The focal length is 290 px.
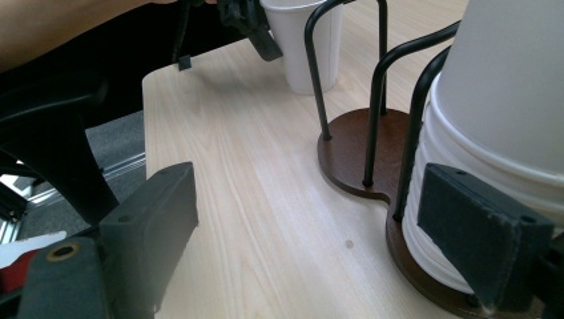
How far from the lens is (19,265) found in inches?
11.40

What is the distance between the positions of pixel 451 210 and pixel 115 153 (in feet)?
5.31

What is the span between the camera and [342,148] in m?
0.27

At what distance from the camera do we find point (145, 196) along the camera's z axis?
0.247ft

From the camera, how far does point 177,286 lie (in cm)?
22.0

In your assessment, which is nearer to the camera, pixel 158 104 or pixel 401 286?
pixel 401 286

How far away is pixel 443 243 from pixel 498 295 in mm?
21

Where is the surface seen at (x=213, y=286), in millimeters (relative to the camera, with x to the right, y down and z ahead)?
(-51, 95, 214)

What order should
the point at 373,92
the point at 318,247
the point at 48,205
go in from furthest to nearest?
the point at 48,205, the point at 318,247, the point at 373,92

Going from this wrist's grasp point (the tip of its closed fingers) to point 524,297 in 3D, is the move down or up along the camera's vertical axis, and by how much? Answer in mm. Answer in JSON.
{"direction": "down", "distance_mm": 26}

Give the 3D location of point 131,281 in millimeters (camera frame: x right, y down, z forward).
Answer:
(-33, 27, 64)

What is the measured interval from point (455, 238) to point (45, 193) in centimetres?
165.7

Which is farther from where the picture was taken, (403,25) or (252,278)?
(403,25)

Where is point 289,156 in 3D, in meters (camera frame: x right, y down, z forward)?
(0.008, -0.003, 0.290)

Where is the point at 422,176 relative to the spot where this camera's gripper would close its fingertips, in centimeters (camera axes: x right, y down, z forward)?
(6.4, 0.2, 3.6)

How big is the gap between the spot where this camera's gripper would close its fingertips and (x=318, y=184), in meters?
0.15

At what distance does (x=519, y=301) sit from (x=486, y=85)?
0.214 ft

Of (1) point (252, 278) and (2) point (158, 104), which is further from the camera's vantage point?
(2) point (158, 104)

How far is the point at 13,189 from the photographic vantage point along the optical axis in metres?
1.32

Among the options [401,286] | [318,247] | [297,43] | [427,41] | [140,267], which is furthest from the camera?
[297,43]

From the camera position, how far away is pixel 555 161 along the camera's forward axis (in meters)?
0.09

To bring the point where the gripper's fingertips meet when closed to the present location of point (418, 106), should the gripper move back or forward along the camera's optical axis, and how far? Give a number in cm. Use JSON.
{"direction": "forward", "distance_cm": 3.1}

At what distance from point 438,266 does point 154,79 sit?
1.508ft

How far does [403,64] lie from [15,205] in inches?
61.74

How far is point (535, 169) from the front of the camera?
0.302ft

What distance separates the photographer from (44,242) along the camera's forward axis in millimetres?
895

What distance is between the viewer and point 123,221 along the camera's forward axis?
6.4cm
